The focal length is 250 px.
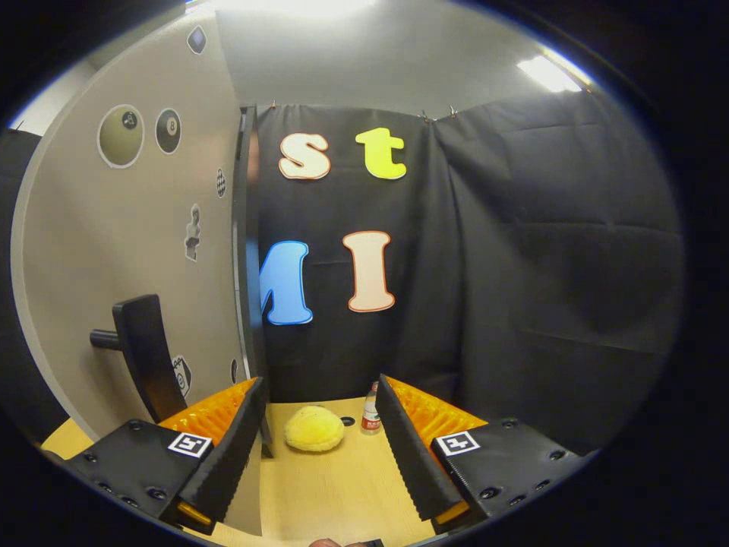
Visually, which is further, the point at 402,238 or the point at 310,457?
the point at 402,238

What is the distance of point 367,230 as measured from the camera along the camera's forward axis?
0.854m

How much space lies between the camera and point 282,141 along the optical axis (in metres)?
0.777

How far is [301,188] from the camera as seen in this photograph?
2.623ft

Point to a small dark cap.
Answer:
(348, 420)

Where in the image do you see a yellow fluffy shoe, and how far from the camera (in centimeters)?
[313, 429], 49.5 centimeters

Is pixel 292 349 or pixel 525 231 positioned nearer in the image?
pixel 525 231

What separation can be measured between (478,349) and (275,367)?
0.712m

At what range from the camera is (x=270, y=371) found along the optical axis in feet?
2.555

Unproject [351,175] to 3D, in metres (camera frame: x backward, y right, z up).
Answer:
(-0.840, -0.034, 0.409)

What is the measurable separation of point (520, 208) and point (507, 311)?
0.362 m

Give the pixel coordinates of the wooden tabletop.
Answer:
(326, 494)

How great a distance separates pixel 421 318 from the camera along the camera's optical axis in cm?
88.0

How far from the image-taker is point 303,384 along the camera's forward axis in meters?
0.812

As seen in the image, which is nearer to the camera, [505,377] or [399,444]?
[399,444]

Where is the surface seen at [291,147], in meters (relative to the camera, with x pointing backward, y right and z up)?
(-0.785, -0.250, 0.544)

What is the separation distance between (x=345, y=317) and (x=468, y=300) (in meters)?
0.437

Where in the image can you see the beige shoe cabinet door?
(137,251)

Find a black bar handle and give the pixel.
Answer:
(146, 355)

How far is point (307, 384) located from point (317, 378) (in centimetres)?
4.7

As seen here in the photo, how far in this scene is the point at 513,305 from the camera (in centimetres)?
66.6

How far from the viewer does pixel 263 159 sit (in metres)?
0.765
